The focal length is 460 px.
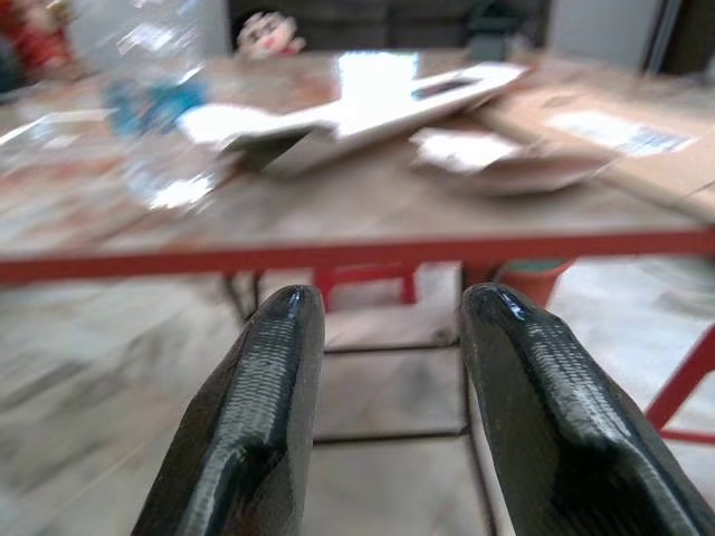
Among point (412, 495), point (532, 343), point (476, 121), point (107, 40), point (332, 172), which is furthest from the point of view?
point (412, 495)

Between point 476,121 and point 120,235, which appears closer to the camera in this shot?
point 120,235

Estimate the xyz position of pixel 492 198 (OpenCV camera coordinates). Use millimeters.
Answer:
(83, -44, 287)

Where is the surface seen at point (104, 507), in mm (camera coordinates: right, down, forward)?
(-486, 453, 852)

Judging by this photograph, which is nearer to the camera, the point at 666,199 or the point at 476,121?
the point at 666,199

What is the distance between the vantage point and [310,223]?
267 mm

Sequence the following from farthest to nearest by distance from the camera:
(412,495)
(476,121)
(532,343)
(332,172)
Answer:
(412,495) > (476,121) > (332,172) > (532,343)

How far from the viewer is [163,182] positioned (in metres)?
0.286

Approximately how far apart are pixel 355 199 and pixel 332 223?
31 millimetres

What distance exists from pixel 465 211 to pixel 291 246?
106 millimetres

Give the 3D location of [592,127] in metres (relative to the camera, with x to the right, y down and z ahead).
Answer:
(0.192, -0.117, 0.373)

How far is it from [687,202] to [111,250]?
33.6 centimetres

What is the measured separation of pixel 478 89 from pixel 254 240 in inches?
10.36

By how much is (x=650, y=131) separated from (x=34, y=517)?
1.126 m

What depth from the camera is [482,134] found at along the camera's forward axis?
1.300 feet

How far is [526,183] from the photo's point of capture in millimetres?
274

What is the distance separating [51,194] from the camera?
0.928 ft

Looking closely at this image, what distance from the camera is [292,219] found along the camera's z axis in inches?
10.64

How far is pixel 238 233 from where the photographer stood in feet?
0.859

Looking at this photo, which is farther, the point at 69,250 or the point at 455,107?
the point at 455,107

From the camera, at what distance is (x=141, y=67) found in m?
0.249

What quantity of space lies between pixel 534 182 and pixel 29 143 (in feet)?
1.319

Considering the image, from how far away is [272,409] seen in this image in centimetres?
5.9
